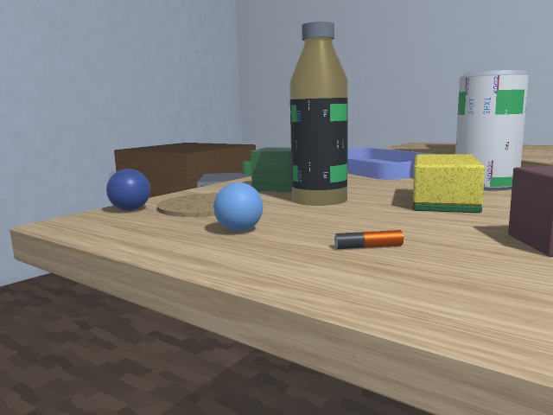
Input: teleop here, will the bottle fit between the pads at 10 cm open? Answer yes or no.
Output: yes
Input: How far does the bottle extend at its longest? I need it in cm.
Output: about 16.6 cm
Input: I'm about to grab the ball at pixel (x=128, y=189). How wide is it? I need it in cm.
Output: about 3.8 cm
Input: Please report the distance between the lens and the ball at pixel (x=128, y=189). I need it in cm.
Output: about 41.3 cm
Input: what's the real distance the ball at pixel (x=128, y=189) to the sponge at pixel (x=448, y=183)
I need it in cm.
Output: about 28.2 cm
